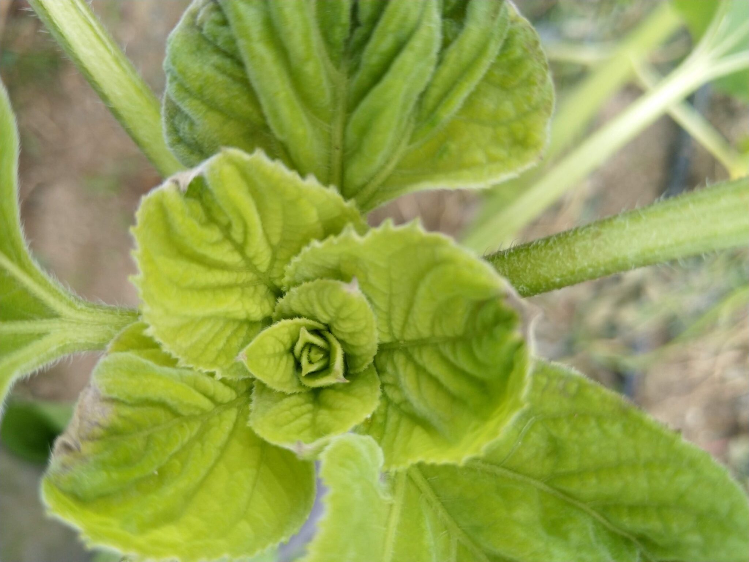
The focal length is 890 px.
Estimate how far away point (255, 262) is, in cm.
16.5
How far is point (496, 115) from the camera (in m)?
0.177
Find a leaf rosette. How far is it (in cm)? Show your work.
Pixel: (328, 314)
Edges: (139, 215), (517, 410)
Size in the image = sqrt((517 - 139)^2 + (410 - 215)^2) = 425 px
Actual size ≈ 7.5 cm
Depth = focal length * actual size / size in the image = 890 * 7.5 / 425 = 15.7 cm
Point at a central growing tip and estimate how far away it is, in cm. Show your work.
Pixel: (319, 358)
Edges: (305, 328), (330, 384)
Size in the image = sqrt((330 - 305)^2 + (384 - 328)^2) = 61 px
Actual size ≈ 1.2 cm
Depth = focal length * actual size / size in the image = 890 * 1.2 / 61 = 17.5 cm
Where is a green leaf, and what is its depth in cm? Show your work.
Pixel: (428, 340)
Edges: (375, 230), (482, 448)
Size in the image = sqrt((482 - 375)^2 + (448 - 230)^2) = 243 px
Actual size ≈ 4.1 cm
Depth = focal length * actual size / size in the image = 890 * 4.1 / 243 = 15.0 cm
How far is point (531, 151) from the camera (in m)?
0.175
